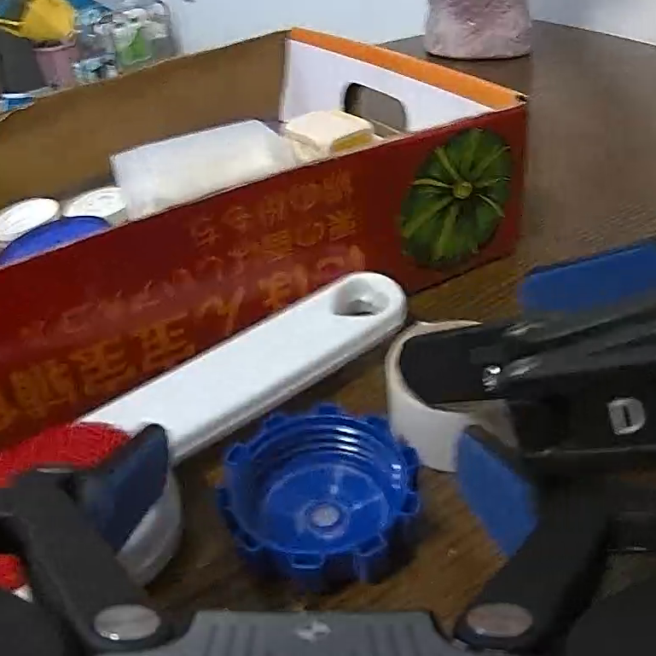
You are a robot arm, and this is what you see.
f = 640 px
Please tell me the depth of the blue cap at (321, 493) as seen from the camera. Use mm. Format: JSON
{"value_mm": 171}

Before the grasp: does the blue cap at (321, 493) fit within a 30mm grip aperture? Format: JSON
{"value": false}

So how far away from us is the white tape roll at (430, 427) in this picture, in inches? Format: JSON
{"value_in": 6.9}

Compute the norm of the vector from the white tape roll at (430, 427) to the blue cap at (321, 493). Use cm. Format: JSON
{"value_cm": 3.6}

